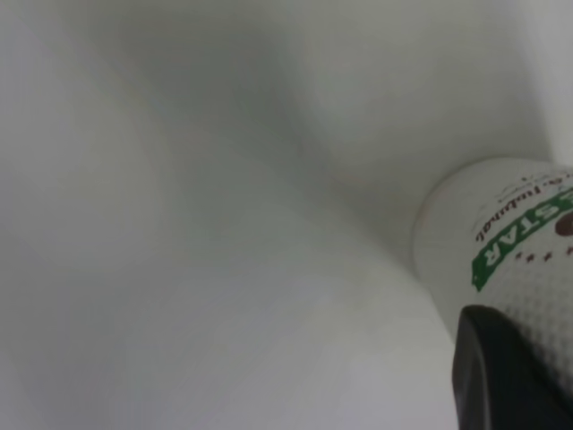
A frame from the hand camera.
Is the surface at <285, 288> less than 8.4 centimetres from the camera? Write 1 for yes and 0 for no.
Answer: 0
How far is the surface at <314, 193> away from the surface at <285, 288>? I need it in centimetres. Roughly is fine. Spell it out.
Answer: Four centimetres
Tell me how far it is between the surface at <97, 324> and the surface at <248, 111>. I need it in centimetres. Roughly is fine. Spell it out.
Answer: Nine centimetres
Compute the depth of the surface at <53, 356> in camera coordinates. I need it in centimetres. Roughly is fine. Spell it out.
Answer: Twenty centimetres
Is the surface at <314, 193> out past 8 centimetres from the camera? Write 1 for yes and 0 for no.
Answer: 1
